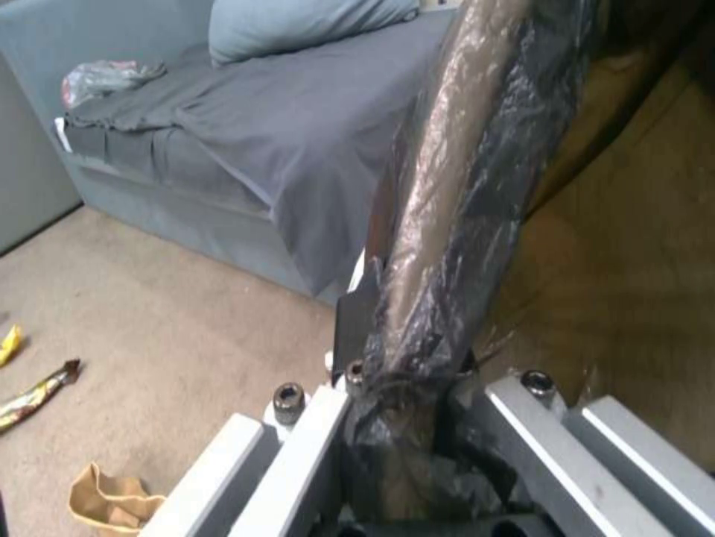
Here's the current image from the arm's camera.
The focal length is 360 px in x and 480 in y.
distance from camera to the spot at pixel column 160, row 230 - 1.149m.
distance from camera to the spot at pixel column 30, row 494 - 0.626m.
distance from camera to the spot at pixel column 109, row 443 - 0.658m.
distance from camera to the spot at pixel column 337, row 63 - 0.849m.
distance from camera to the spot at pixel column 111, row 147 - 0.981m.
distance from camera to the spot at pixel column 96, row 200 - 1.415m.
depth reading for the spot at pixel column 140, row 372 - 0.773m.
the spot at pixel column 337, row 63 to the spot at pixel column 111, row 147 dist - 0.647m.
